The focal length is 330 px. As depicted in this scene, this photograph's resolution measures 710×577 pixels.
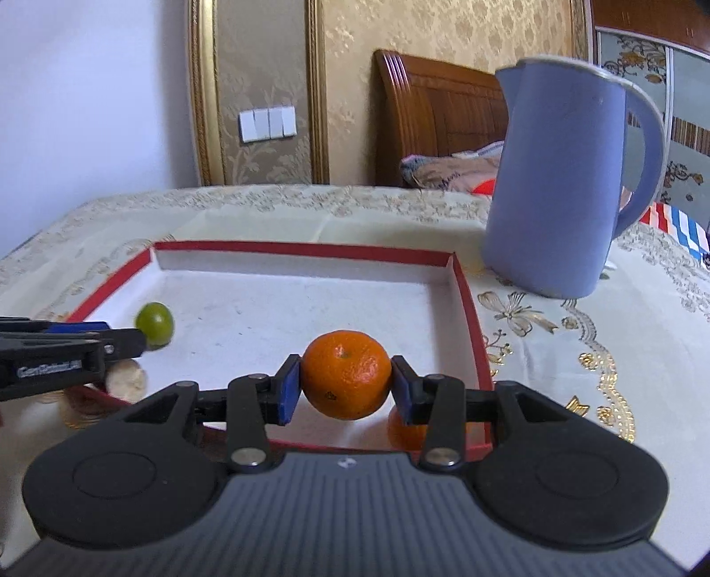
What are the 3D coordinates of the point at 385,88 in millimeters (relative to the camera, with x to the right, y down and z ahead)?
(140, -696, 1041)

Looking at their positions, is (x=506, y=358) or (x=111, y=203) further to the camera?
(x=111, y=203)

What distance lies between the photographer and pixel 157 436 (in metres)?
0.057

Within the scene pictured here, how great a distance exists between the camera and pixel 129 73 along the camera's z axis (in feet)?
2.172

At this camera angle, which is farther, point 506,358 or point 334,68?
point 334,68

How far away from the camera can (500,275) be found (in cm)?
32.4

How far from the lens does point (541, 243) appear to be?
0.280 metres

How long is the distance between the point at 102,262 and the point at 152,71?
0.717 m

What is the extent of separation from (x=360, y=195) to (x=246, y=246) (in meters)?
0.283

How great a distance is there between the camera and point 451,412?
0.075 metres

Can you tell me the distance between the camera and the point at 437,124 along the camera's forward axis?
3.795ft

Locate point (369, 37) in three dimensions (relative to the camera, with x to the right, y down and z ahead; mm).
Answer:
(85, -888, 963)

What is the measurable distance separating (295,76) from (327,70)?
0.481ft

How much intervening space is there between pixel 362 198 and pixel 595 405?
444mm

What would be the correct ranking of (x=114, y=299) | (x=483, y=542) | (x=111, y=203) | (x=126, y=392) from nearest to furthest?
(x=483, y=542) → (x=126, y=392) → (x=114, y=299) → (x=111, y=203)

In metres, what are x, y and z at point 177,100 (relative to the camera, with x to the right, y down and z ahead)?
(-0.506, -0.544, 0.788)

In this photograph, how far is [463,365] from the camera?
0.214 metres

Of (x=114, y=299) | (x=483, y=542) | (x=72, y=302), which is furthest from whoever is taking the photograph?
(x=72, y=302)

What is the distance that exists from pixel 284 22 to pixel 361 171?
61.9cm

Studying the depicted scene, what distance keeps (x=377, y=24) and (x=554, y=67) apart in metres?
1.067

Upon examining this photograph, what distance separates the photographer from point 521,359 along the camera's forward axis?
0.222 m

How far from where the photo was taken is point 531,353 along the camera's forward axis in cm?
22.6

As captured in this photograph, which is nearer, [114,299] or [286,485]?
[286,485]
